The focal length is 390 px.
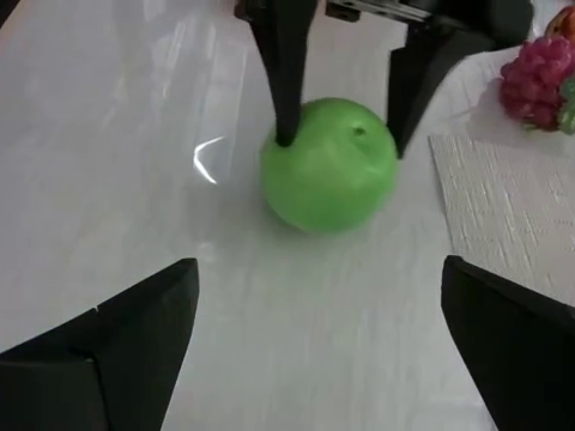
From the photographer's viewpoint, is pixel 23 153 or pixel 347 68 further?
pixel 347 68

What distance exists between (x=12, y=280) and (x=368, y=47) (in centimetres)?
34.4

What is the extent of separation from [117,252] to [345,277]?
136 mm

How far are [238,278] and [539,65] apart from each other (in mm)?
322

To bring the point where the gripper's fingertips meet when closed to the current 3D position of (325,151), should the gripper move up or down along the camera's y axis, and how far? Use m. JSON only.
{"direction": "up", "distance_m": 0.052}

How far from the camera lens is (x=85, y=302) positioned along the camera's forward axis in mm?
204

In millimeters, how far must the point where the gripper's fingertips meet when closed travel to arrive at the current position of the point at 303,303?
125

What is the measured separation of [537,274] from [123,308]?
0.967 ft

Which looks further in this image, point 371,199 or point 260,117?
point 260,117

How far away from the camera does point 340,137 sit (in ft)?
0.676

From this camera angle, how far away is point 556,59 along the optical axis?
13.09 inches

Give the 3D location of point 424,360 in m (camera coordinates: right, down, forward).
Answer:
(0.081, 0.085, 0.227)

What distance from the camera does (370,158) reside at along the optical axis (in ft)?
0.685

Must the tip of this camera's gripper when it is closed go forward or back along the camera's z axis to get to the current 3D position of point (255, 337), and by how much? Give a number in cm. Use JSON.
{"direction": "forward", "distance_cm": 10.4}

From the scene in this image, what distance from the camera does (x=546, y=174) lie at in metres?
0.337

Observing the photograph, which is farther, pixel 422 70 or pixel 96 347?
pixel 422 70

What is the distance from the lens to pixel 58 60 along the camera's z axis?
28.3cm

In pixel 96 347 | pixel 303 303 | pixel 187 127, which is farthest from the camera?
pixel 187 127

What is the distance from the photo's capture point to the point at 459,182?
1.010 ft

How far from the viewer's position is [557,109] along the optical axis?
0.330 metres

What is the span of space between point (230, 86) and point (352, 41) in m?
0.144

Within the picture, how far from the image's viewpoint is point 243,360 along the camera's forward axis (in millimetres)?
206

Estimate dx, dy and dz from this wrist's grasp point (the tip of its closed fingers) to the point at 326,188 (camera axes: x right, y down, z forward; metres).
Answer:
(0.009, -0.032, 0.098)

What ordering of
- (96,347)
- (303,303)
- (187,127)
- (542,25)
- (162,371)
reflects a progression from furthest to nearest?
1. (542,25)
2. (187,127)
3. (303,303)
4. (162,371)
5. (96,347)

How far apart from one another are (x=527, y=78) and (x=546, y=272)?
0.180m

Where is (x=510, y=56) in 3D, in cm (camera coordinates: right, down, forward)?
(25.0, -17.7, 42.7)

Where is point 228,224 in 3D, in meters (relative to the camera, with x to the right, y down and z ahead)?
(-0.037, 0.006, 0.245)
